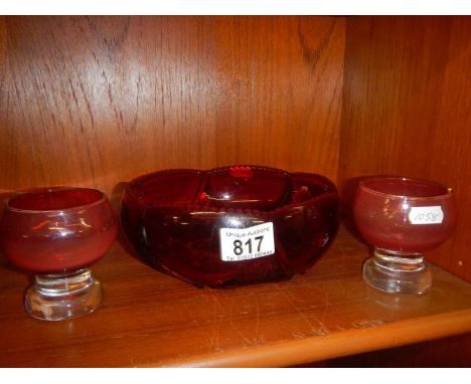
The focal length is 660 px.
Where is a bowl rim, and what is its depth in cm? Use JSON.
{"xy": [228, 210], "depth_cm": 55.4}
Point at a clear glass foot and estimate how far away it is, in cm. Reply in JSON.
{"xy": [62, 296], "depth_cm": 54.6}
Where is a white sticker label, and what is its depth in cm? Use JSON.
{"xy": [247, 242], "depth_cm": 55.1}
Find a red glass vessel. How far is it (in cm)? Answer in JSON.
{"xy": [233, 212], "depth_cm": 55.3}
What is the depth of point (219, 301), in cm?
56.6
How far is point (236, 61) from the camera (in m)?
0.727
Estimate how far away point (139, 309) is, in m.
0.553
